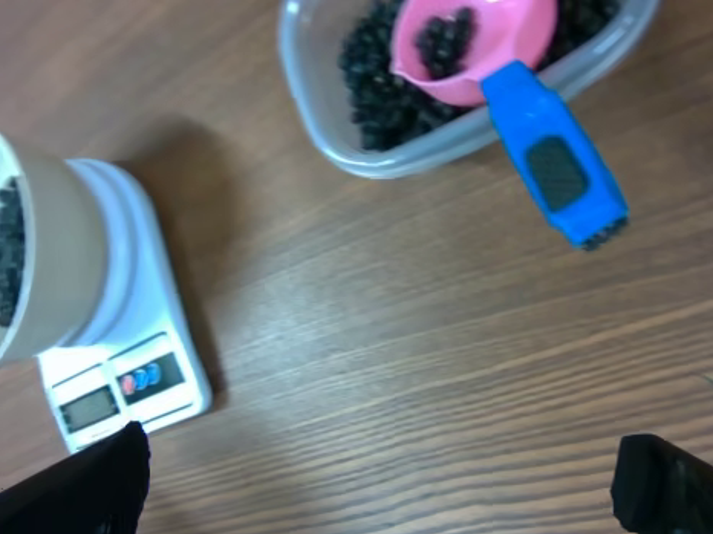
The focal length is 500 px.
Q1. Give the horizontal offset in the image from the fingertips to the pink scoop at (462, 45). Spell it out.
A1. Thirty-six millimetres to the right

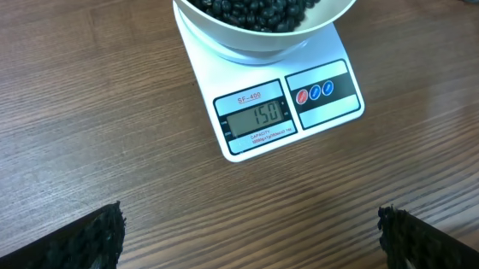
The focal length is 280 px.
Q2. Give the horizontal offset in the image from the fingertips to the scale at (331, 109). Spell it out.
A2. Seventy-two millimetres to the right

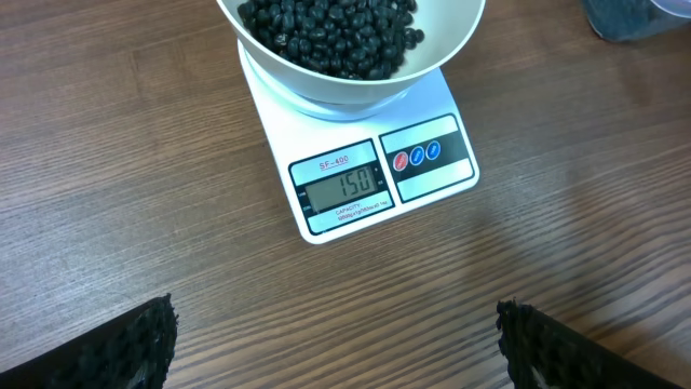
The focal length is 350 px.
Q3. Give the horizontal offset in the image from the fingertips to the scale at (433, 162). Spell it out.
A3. Sixty-nine millimetres to the right

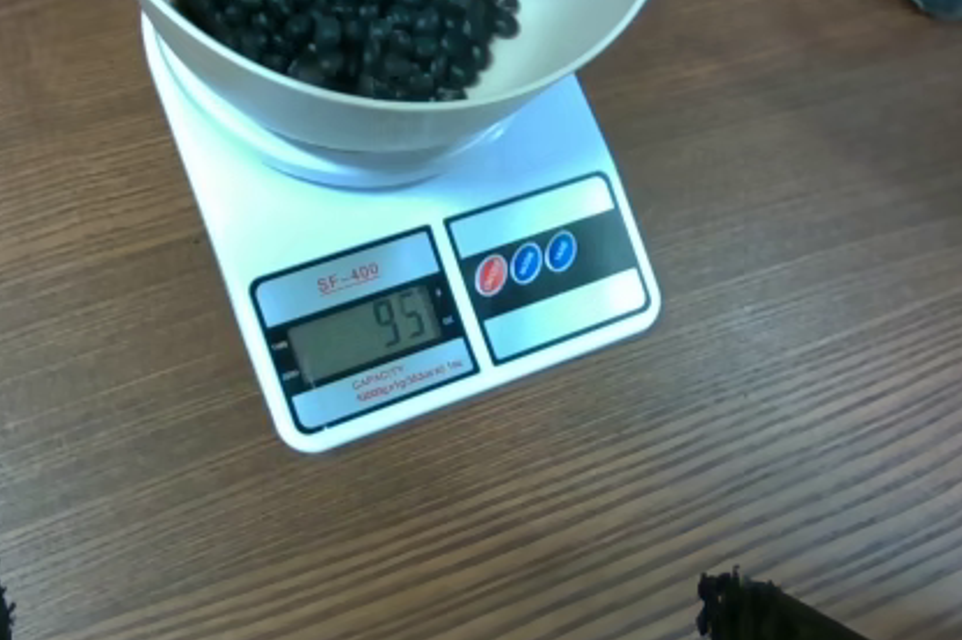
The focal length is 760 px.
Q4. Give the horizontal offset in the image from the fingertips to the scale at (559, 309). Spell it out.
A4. Sixty-seven millimetres to the right

